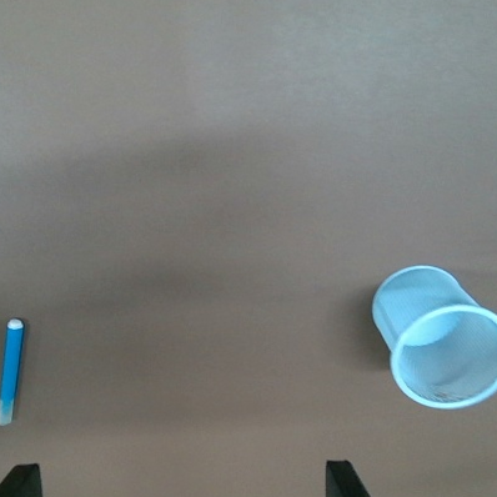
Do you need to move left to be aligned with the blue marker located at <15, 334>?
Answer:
yes
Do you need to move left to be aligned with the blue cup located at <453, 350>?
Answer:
no
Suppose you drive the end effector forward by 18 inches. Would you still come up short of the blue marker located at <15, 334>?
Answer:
no
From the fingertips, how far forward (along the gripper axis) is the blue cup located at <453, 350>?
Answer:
260 millimeters
